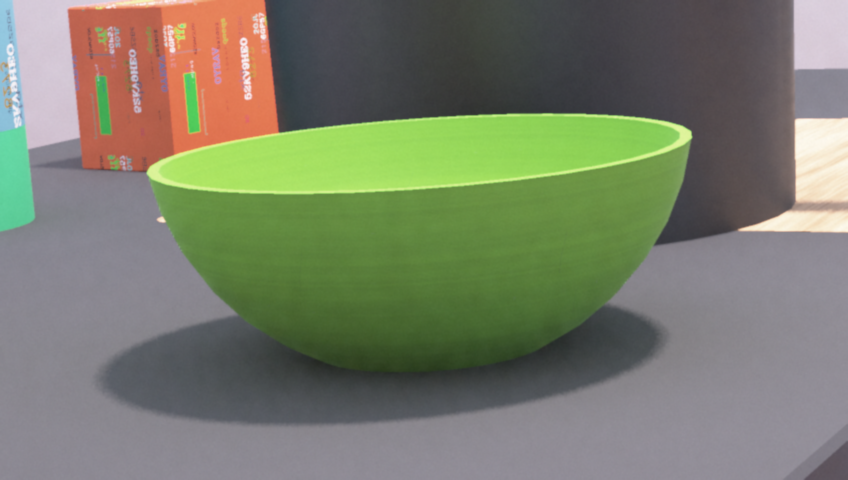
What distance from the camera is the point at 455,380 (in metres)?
0.533

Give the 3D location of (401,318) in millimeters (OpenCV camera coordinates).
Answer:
(-6, 20, 517)

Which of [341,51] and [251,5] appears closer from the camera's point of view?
[341,51]

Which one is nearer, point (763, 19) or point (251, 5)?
point (763, 19)

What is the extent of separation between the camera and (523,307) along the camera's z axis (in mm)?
521

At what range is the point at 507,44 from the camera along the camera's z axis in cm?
68.4

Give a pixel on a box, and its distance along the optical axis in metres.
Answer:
(169, 78), 0.968 metres

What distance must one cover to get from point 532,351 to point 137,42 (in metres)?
0.467

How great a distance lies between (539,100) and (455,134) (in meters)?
0.059

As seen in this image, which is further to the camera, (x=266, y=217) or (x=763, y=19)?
(x=763, y=19)

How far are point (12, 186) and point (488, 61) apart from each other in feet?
0.815

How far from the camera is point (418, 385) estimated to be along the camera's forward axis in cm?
53.0

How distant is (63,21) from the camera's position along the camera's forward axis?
3.546m

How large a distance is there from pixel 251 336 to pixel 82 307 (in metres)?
0.086

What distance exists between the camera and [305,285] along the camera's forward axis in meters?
0.515

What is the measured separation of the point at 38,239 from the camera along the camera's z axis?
0.809m

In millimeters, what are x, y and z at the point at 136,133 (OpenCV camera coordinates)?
(-138, -51, 987)

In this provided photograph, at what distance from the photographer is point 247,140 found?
61.7cm
